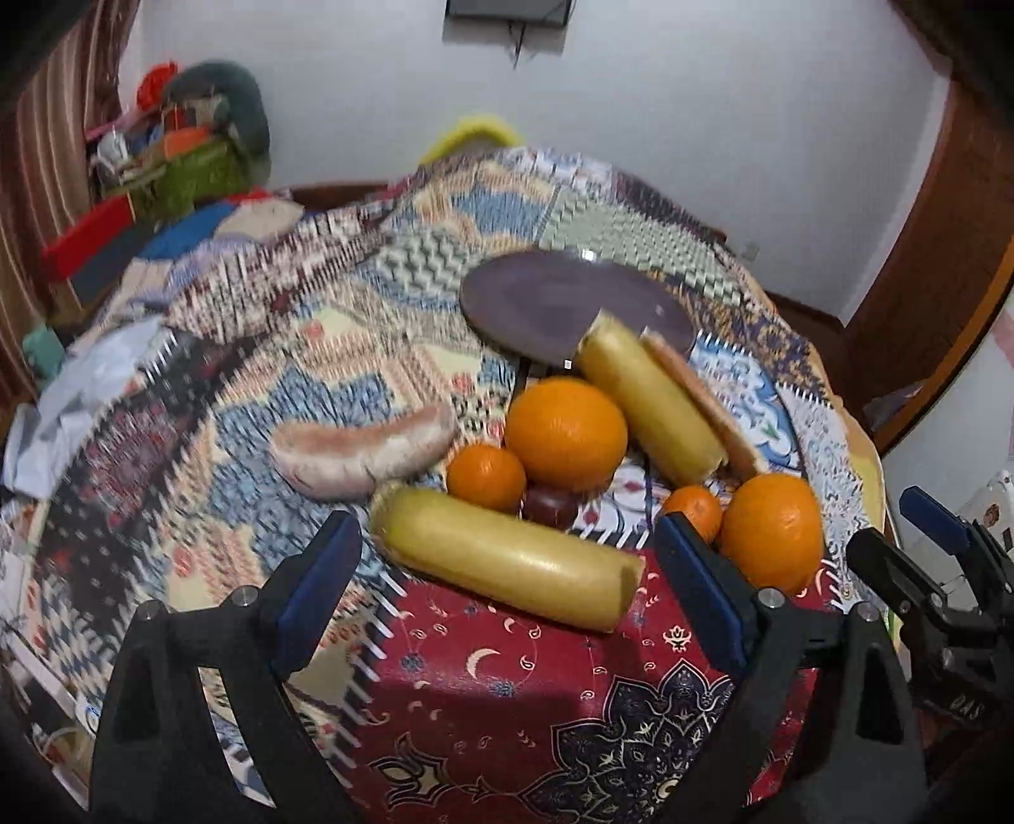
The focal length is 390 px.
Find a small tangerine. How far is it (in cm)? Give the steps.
Pixel: (486, 476)
Edge pixels: (449, 463), (526, 489)
Size in the image = √((526 - 449)² + (489 - 463)²) = 81 px
Actual size ≈ 3.7 cm
Distance = focal length · actual size / size in the image = 390 · 3.7 / 81 = 17.8 cm
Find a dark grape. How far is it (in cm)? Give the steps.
Pixel: (549, 505)
Edge pixels: (523, 499), (576, 514)
Size in the image = √((576 - 523)² + (514 - 499)²) = 55 px
Actual size ≈ 2.7 cm
Distance = focal length · actual size / size in the image = 390 · 2.7 / 55 = 19.1 cm
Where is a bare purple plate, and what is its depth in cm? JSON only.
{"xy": [539, 304], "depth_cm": 31.0}
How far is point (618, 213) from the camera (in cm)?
50.6
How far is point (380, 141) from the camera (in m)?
1.153
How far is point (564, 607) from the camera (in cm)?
13.3
